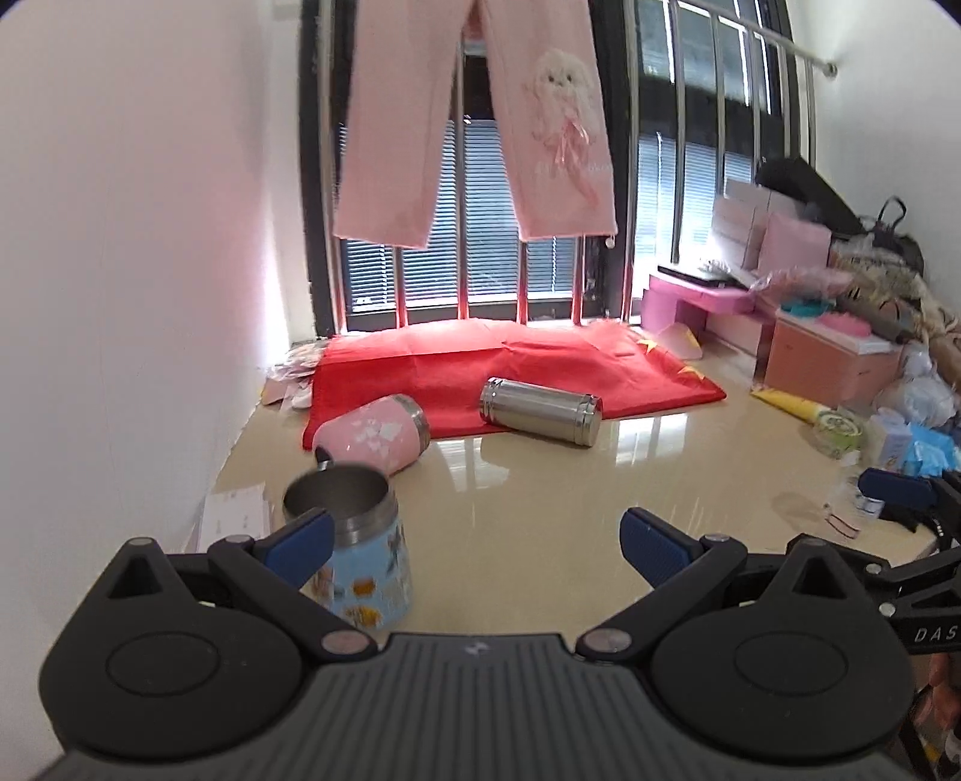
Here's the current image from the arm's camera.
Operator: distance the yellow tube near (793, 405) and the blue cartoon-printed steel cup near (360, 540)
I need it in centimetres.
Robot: 67.8 cm
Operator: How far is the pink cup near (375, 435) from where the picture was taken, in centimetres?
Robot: 45.7 cm
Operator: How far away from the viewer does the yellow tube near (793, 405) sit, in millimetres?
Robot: 597 mm
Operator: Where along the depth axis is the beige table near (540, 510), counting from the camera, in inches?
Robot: 17.5 in
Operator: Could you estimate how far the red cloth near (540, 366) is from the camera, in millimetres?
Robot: 733 mm
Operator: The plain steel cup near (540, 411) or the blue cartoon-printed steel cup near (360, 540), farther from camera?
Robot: The plain steel cup
